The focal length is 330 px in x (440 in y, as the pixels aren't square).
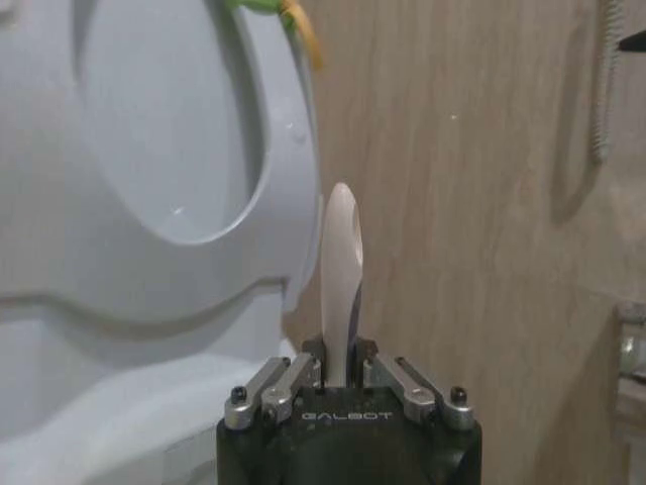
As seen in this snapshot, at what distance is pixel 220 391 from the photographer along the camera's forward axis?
353 millimetres

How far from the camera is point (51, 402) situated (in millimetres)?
267

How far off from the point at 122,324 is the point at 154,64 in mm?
230

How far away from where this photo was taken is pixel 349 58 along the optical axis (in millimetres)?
826

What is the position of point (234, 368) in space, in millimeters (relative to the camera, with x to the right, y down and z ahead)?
(-107, 108, 387)

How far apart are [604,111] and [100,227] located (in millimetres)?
690

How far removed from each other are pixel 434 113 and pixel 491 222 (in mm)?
208

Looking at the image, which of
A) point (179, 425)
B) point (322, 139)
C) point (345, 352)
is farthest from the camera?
point (322, 139)

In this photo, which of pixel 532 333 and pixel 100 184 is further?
pixel 532 333

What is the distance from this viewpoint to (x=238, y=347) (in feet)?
1.30

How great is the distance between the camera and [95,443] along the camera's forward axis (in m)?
0.27

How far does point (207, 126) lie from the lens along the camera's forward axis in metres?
0.42

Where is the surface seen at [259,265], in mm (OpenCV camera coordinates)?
(-78, 16, 389)

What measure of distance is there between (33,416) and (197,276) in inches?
5.81

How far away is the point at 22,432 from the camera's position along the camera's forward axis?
0.25 meters

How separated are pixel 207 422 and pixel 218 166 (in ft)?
0.77

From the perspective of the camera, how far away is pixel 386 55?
0.76 m

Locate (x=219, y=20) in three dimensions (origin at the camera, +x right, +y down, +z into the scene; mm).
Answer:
(-142, -228, 438)

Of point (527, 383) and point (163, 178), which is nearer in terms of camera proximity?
point (163, 178)

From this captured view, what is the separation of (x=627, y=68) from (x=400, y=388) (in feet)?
2.06

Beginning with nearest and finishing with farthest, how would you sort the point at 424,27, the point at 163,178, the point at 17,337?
the point at 17,337
the point at 163,178
the point at 424,27

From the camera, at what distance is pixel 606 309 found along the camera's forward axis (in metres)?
0.51
